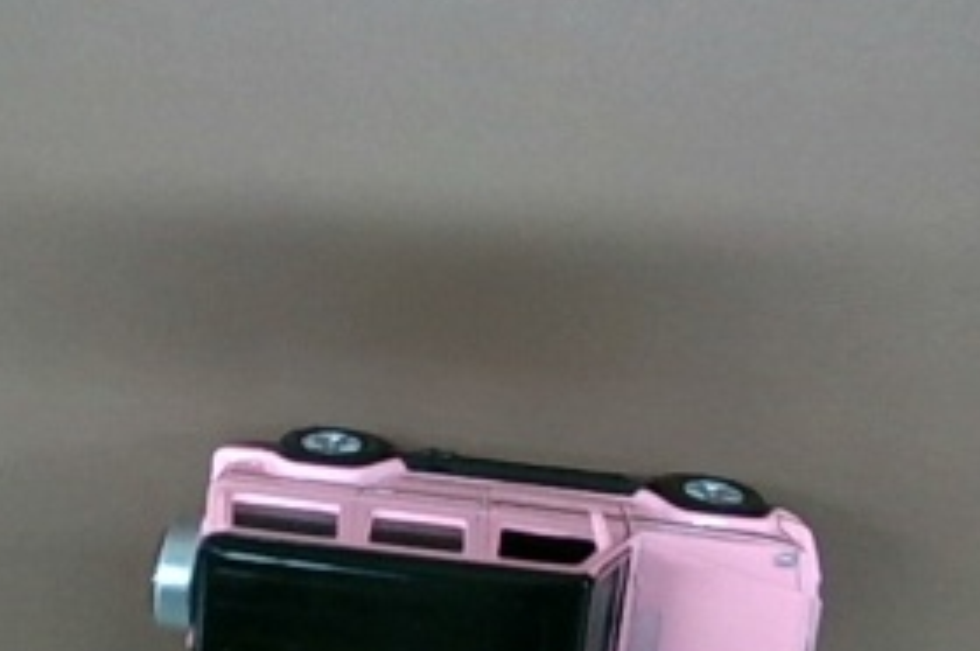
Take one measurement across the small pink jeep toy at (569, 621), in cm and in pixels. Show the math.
Physical size ≈ 12.9 cm
Endpoints: (155, 572), (808, 650)
Apparent size = √((808 − 155)² + (650 − 572)²) = 658 px
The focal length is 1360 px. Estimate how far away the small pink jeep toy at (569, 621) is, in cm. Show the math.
Distance from the camera = focal length × physical size ÷ apparent size = 1360 × 12.9 ÷ 658 = 26.7 cm
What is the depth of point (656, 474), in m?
0.29
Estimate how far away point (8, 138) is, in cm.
27.9
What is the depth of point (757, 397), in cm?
28.7
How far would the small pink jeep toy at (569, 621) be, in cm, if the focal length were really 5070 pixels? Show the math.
Distance from the camera = focal length × physical size ÷ apparent size = 5070 × 12.9 ÷ 658 = 99.4 cm
